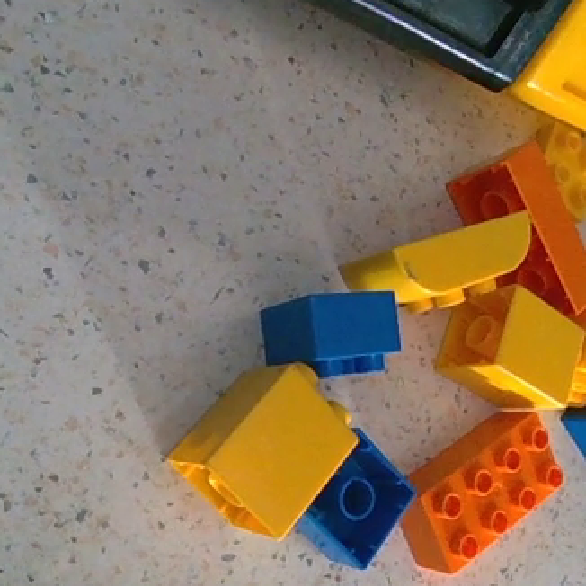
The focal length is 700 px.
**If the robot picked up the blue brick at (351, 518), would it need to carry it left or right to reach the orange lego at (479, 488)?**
right

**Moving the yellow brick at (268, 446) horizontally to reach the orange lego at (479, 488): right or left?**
right

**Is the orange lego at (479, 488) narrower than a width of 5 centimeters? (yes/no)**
yes

